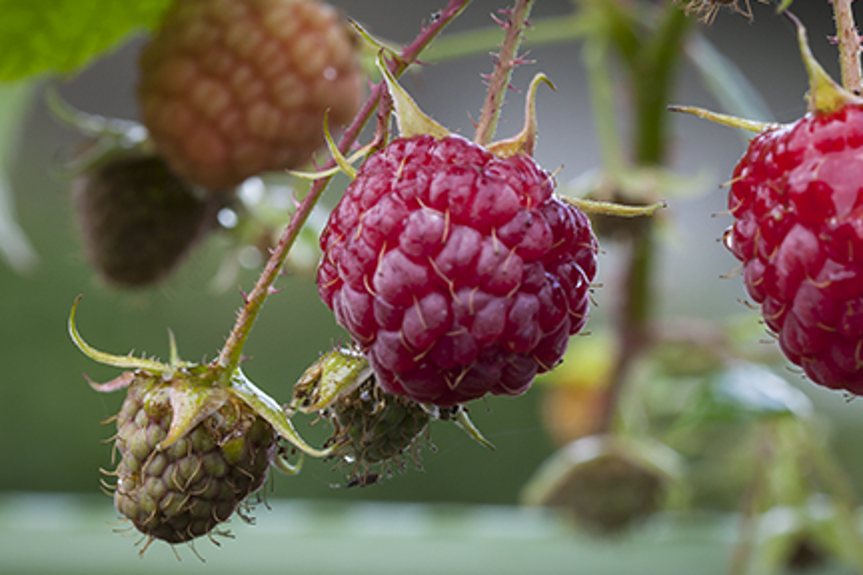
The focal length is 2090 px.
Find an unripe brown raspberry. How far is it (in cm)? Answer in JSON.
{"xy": [246, 78], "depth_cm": 17.1}
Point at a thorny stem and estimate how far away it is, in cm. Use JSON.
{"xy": [400, 64], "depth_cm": 13.4}
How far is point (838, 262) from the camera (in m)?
0.127
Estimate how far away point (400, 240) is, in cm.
12.9
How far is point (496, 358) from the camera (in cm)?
12.9
